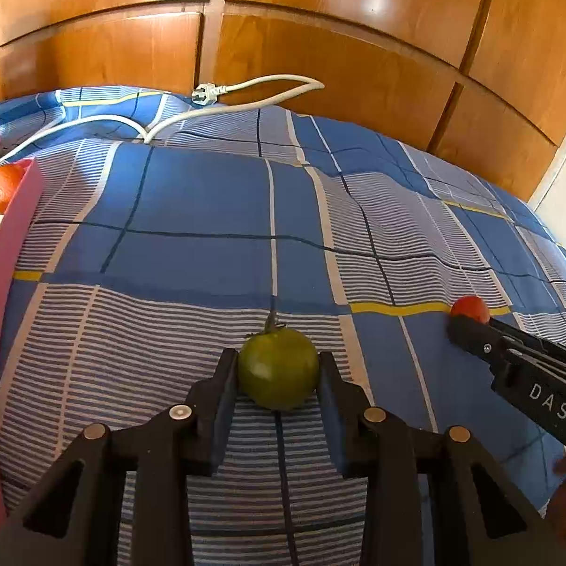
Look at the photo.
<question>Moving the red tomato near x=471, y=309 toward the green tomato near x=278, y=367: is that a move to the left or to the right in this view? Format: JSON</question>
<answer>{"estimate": "left"}</answer>
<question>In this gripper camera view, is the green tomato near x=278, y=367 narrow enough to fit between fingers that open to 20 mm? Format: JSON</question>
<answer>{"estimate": false}</answer>
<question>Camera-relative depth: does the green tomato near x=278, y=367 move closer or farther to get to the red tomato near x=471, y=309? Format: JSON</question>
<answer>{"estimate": "farther"}</answer>
